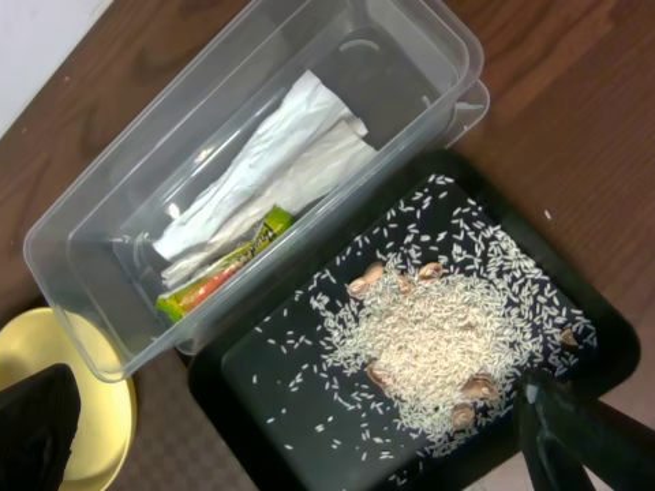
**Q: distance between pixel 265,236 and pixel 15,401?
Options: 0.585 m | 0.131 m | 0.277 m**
0.277 m

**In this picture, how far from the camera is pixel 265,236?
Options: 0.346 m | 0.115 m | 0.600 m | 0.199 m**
0.346 m

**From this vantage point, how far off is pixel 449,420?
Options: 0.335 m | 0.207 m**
0.335 m

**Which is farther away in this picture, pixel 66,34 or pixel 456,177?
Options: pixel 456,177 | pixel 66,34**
pixel 66,34

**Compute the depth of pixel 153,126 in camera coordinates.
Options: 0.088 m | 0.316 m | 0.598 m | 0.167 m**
0.316 m

